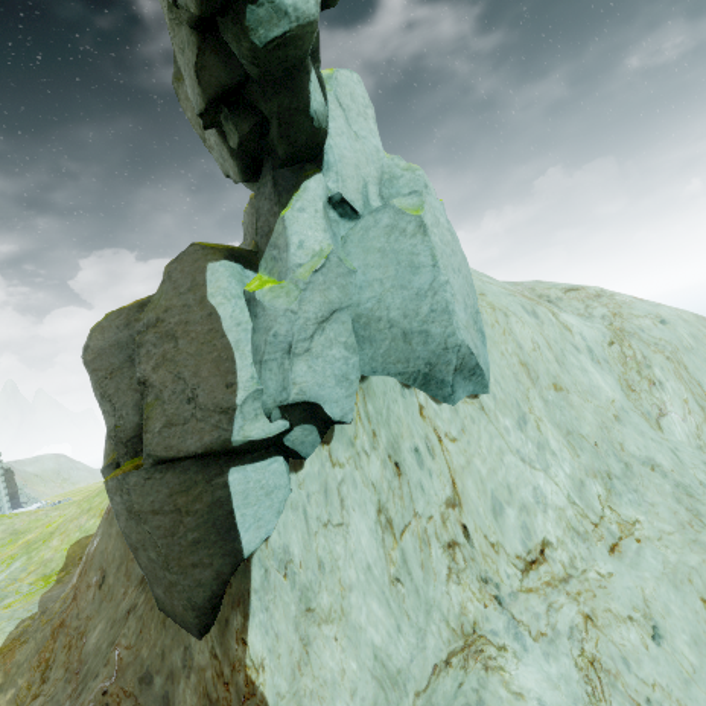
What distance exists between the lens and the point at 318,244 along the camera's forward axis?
548 inches

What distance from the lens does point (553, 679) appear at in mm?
11304

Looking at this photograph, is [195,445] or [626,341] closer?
[195,445]

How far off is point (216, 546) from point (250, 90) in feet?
42.9

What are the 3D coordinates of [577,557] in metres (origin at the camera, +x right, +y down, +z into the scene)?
(5.85, 5.33, 12.97)

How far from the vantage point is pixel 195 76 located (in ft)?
43.1

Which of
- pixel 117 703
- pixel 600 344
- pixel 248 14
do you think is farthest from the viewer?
pixel 600 344

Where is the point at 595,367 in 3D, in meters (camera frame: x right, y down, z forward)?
(7.80, 0.45, 15.84)

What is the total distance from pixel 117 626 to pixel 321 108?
17.0 m

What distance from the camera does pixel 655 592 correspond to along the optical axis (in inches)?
473

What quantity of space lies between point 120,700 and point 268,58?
17425 mm

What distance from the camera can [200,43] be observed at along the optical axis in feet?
42.2

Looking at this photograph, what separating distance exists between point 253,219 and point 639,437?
17.2m

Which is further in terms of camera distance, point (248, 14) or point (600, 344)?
point (600, 344)

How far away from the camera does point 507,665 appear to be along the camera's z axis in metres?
11.5

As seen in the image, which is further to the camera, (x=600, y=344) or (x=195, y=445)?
(x=600, y=344)

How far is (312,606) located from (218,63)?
49.9ft

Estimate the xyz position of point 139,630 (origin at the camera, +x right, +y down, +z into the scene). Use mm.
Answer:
(-6431, 8318, 14736)

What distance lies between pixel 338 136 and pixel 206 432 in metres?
9.86

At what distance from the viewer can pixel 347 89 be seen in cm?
1613

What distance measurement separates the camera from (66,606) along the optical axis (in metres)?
18.2

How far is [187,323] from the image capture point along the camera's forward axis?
48.3 ft

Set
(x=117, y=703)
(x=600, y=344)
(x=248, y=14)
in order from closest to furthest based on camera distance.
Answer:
1. (x=248, y=14)
2. (x=117, y=703)
3. (x=600, y=344)
